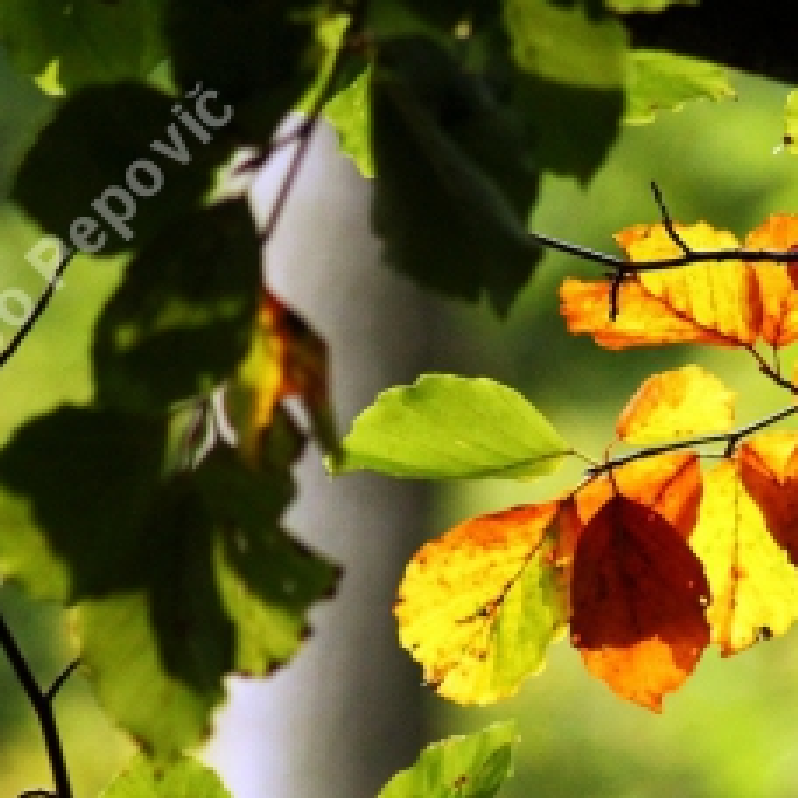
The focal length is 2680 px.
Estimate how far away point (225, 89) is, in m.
0.614
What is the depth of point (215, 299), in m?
0.601
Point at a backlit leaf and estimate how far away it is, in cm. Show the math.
Pixel: (453, 432)
Edge pixels: (351, 432), (568, 446)
Size in the image = √((568 - 351)² + (446 - 432)²) = 217 px
True size ≈ 6.6 cm
Distance from the camera = focal length × true size / size in the image = 2680 × 6.6 / 217 = 81.5 cm
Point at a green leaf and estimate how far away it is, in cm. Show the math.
Pixel: (449, 176)
Edge pixels: (407, 43), (502, 309)
Size in the image = √((502 - 407)² + (309 - 43)²) = 282 px
True size ≈ 6.4 cm
Distance from the camera = focal length × true size / size in the image = 2680 × 6.4 / 282 = 60.8 cm
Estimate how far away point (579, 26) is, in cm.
62.1
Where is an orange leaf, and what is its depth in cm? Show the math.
Pixel: (638, 603)
Edge pixels: (621, 498), (652, 708)
Size in the image = √((652 - 621)² + (708 - 498)²) = 212 px
True size ≈ 6.6 cm
Distance from the camera = focal length × true size / size in the image = 2680 × 6.6 / 212 = 83.4 cm
